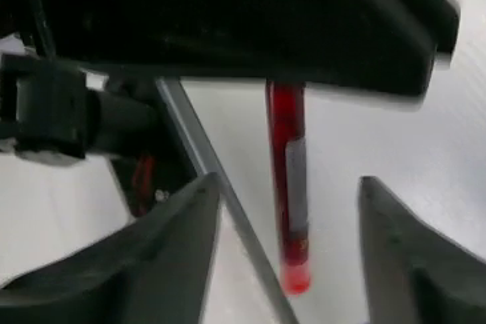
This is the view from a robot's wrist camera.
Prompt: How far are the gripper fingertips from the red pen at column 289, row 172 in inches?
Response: 0.5 inches

